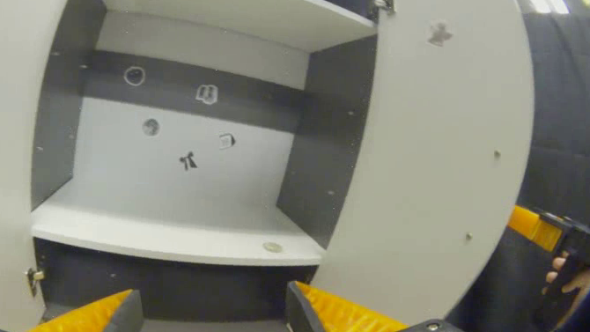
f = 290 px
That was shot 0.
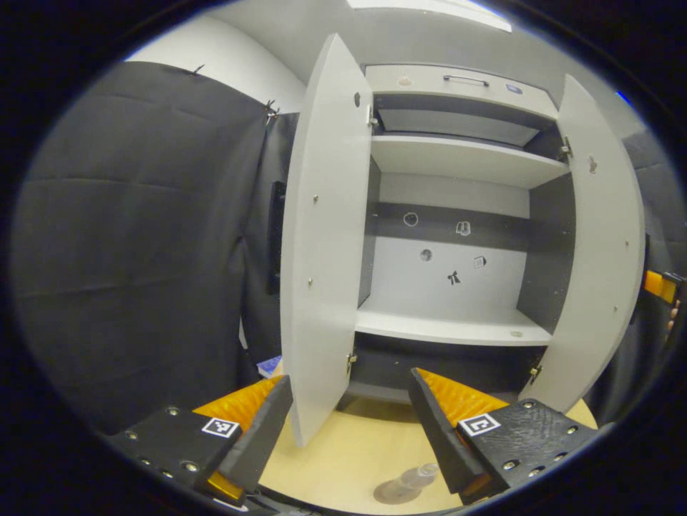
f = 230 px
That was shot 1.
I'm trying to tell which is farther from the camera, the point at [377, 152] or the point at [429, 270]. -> It would be the point at [429, 270].
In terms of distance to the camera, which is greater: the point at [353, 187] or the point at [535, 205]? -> The point at [535, 205].
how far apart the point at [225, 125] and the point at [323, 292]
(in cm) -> About 111.6 cm, straight-line.
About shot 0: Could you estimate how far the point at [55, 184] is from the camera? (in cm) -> I'd estimate 37.9 cm.
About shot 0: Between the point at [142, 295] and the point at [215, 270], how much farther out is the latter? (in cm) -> The point at [215, 270] sits 18.5 cm further back.
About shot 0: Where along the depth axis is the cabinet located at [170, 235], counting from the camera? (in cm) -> Around 40.3 cm.
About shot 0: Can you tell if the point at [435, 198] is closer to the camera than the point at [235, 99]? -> Yes.
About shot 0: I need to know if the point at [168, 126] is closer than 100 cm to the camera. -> Yes.
